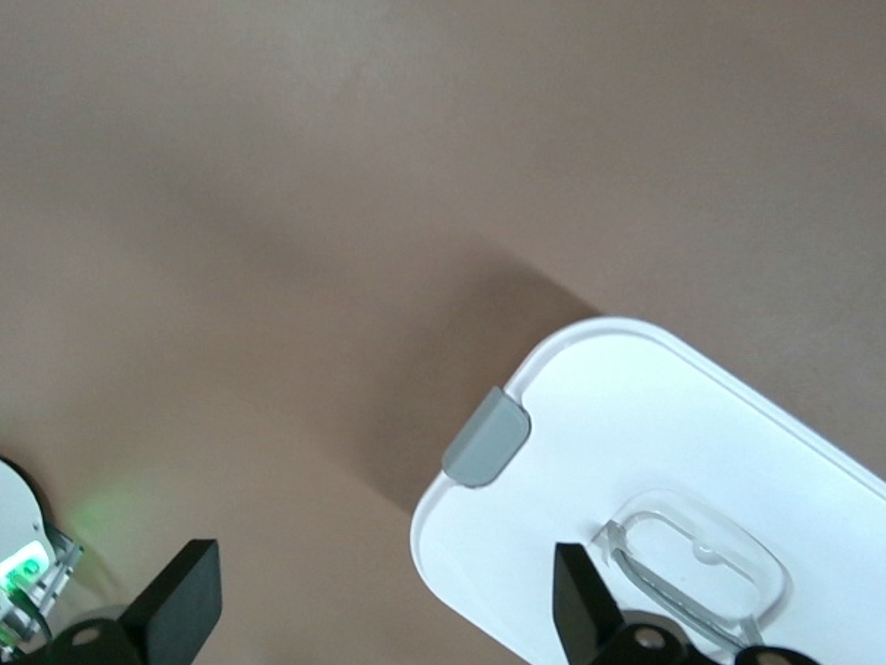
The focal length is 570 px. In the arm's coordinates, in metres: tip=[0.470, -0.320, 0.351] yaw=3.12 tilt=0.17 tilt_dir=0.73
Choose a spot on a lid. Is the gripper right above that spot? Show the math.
Lid: at (681, 456)
Where the gripper would land: (461, 345)
Offset right in the picture ≈ 0.147 m
Offset up in the picture ≈ -0.041 m
Picture right, in the arm's axes = (cos(yaw), sin(yaw)) = (cos(3.12), sin(3.12)) = (-1.000, 0.022)
Picture up, in the arm's axes = (-sin(yaw), cos(yaw)) = (-0.022, -1.000)
Move = offset right × picture right + offset up × picture up = 0.147 × (-1.000, 0.022) + (-0.041) × (-0.022, -1.000) = (-0.146, 0.044) m
New position = tip + move = (0.470, -0.320) + (-0.146, 0.044) = (0.324, -0.276) m
Distance to move = √((-0.146)² + 0.044²) = 0.152 m
Lined up (within 0.02 m)? 0.152 ≥ 0.02, so no
